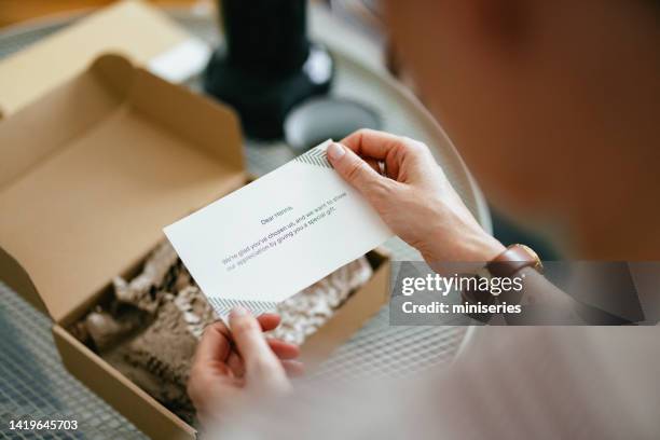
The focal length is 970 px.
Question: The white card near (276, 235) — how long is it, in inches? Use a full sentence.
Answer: End to end, the white card near (276, 235) spans about 5.2 in.

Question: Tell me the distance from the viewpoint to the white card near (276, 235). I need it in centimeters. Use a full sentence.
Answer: Measured from the camera, the white card near (276, 235) is 68.0 cm away.

